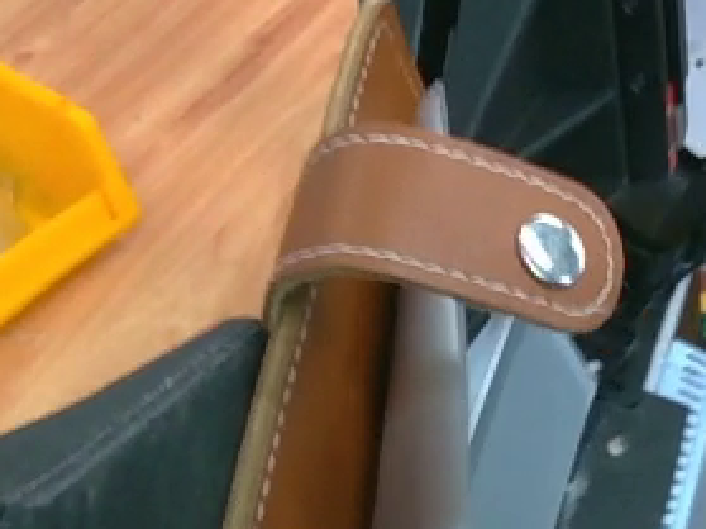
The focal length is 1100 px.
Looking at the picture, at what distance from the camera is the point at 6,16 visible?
789 millimetres

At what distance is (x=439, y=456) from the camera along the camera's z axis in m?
0.159

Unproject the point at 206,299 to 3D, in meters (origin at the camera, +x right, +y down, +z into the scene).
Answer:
(-0.081, 0.020, 0.670)

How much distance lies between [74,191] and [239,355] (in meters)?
0.547

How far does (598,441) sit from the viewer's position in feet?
2.125

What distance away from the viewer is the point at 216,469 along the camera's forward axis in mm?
135

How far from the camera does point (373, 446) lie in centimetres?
16.1

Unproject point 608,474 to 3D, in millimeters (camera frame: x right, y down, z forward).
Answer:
(150, 124, 635)

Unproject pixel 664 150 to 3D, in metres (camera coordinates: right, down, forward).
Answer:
(0.069, -0.025, 0.235)

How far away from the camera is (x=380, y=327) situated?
165 mm

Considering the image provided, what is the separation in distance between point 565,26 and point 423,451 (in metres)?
0.096

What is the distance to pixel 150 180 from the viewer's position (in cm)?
71.9

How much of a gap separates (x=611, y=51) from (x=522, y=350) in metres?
0.064

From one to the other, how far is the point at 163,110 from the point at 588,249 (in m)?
0.648

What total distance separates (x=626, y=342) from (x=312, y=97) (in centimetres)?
28.4

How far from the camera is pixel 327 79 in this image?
809 millimetres

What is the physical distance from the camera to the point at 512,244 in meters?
0.136

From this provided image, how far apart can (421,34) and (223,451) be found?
3.98 inches
